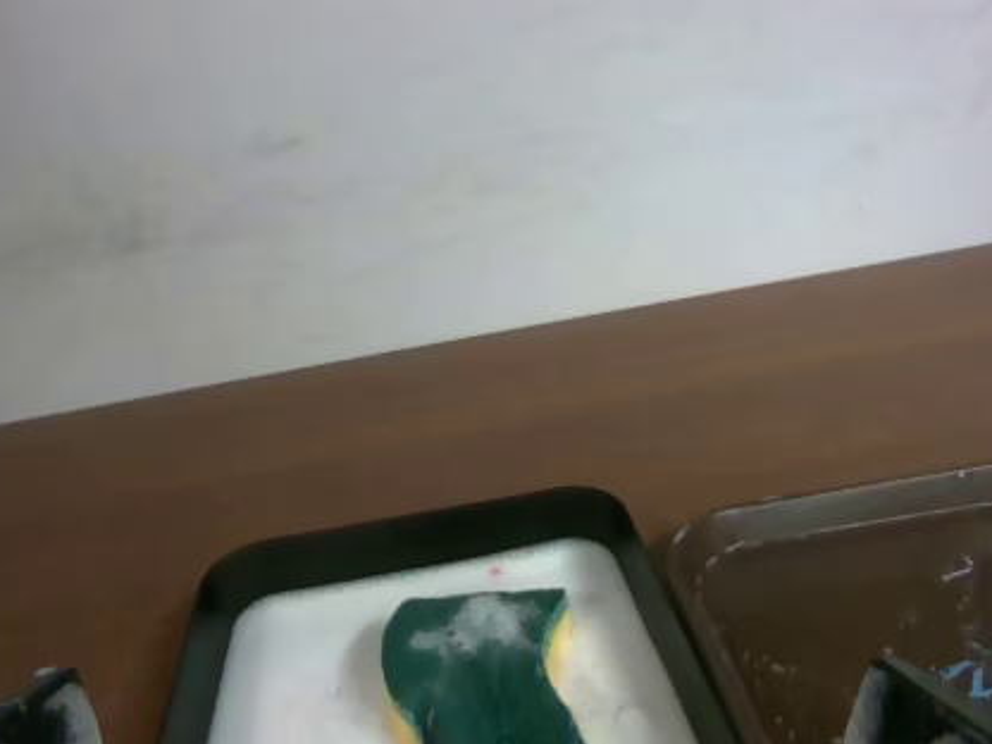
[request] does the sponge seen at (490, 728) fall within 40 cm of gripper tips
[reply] Yes
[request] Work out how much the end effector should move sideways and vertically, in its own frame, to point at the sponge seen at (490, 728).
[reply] Right by 0.4 cm; down by 13.1 cm
